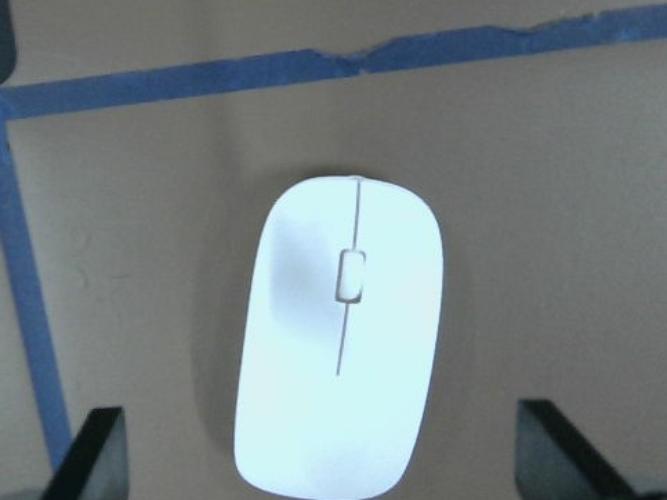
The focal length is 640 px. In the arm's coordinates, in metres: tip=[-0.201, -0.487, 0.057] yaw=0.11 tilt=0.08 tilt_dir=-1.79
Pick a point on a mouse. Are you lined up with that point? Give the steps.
Mouse: at (339, 336)
Going straight down, the gripper lands at: (310, 349)
Offset right in the picture ≈ 0.009 m
Offset up in the picture ≈ 0.005 m
Picture right, in the arm's axes = (cos(yaw), sin(yaw)) = (cos(0.11), sin(0.11)) = (0.994, 0.110)
Picture up, in the arm's axes = (-sin(yaw), cos(yaw)) = (-0.110, 0.994)
Move = offset right * picture right + offset up * picture up = 0.009 * (0.994, 0.110) + 0.005 * (-0.110, 0.994) = (0.008, 0.006) m
Goal = tip + move = (-0.201, -0.487) + (0.008, 0.006) = (-0.193, -0.481) m
Distance to move = sqrt(0.008^2 + 0.006^2) = 0.010 m
Lined up (within 0.02 m)? 0.010 < 0.02, so yes
